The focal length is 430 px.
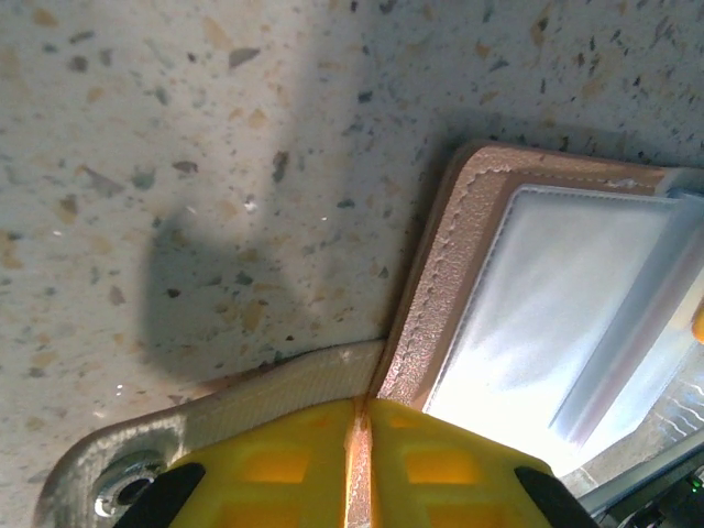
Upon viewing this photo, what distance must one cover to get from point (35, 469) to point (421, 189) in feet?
0.243

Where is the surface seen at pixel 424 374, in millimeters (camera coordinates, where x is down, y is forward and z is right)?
(23, 91, 15)

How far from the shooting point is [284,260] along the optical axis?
0.066m

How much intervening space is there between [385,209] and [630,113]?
0.201 feet

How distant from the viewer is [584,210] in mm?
88

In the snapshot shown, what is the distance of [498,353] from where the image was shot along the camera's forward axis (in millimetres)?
100

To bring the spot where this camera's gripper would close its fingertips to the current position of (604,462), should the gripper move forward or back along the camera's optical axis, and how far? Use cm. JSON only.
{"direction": "forward", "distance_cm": 14.7}

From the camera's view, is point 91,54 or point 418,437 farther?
point 418,437

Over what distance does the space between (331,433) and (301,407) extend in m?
0.011

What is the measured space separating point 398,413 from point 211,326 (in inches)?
1.51

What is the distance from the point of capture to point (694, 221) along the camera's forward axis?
0.106m

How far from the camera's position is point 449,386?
0.097 m

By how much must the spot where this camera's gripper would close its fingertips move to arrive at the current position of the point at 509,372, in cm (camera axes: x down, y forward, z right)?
(-0.7, 1.4, 3.8)

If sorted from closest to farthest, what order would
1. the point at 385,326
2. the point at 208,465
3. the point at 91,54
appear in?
the point at 91,54, the point at 208,465, the point at 385,326

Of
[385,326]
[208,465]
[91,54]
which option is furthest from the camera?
[385,326]

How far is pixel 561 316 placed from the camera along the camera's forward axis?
0.105 m

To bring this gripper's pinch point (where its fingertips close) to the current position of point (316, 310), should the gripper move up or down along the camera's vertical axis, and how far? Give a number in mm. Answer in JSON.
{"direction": "up", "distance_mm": 26}

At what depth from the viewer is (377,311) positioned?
83mm

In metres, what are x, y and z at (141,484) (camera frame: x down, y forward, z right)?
(0.035, 0.068, -0.034)

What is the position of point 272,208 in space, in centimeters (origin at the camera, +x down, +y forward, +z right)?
(-0.8, 6.1, -1.1)

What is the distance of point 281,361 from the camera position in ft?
0.252

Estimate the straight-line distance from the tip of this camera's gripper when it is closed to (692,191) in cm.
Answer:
9.8

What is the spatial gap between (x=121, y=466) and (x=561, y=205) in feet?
0.295

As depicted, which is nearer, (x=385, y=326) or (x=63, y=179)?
(x=63, y=179)

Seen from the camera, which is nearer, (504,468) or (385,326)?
(504,468)

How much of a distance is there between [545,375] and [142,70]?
116 millimetres

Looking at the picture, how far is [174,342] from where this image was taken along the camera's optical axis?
0.211ft
